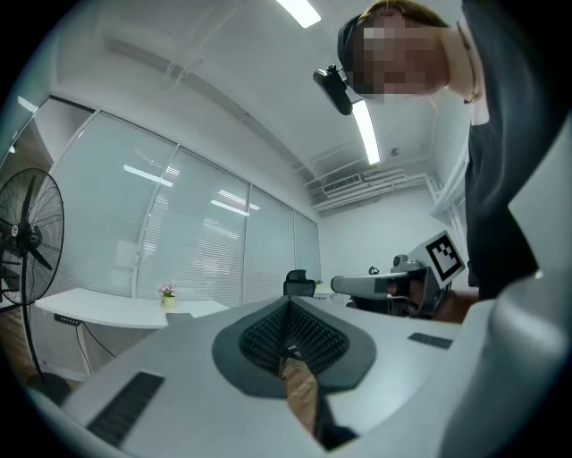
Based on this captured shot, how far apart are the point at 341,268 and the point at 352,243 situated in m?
0.634

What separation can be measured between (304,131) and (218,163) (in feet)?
5.419

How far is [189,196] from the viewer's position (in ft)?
3.948

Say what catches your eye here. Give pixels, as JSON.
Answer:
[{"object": "standing fan", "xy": [27, 233]}]

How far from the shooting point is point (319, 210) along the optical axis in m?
3.510

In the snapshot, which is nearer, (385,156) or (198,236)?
(198,236)

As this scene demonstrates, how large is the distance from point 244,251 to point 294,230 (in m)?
1.211

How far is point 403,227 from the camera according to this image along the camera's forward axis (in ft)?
7.951

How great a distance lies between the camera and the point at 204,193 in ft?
4.409

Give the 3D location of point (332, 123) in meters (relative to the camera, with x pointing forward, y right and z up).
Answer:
(1.943, 0.815, 1.881)

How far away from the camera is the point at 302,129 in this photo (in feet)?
6.850

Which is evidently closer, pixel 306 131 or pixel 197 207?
pixel 197 207

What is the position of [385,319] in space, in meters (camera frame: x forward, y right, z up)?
(0.061, 0.060, -0.054)

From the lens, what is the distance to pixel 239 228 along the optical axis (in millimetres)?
1642

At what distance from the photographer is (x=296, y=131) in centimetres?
214.1

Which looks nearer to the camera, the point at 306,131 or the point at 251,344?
the point at 251,344

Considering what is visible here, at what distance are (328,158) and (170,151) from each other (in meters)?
2.828

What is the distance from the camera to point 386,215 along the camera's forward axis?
8.900 ft
